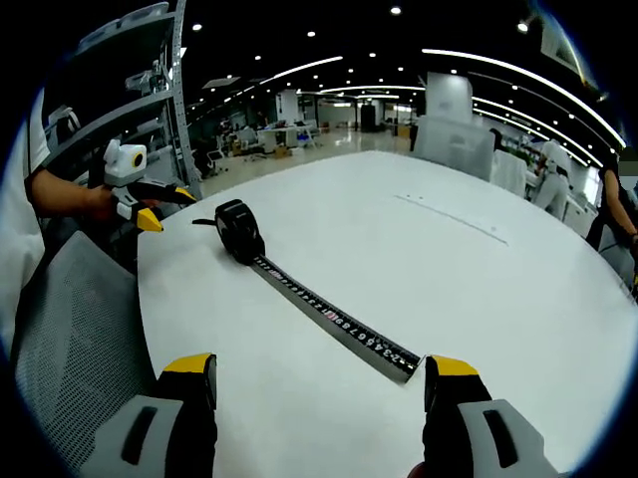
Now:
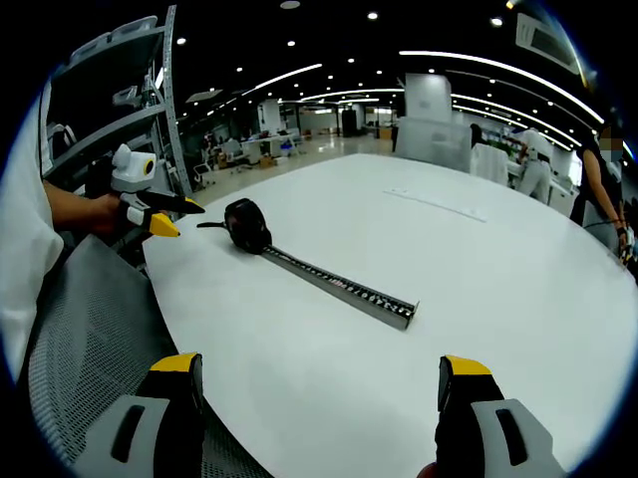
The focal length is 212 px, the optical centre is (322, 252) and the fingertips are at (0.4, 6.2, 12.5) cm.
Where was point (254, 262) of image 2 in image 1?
[243, 271]
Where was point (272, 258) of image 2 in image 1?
[261, 272]
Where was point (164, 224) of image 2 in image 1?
[150, 221]
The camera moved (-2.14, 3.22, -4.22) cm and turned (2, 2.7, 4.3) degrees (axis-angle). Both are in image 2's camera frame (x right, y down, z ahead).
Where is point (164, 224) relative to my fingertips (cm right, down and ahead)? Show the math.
In image 1: (150, 221)
Lens distortion: too large to triangulate
Depth ≈ 21.7 cm
Right of the camera ≈ -20.4 cm
Down from the camera ≈ -3.6 cm
From the fingertips = (right, down, depth) − fingertips = (-20.4, -3.6, 21.7) − (0.4, 6.2, 12.5) = (-20.8, -9.8, 9.2) cm
Between the fingers? no
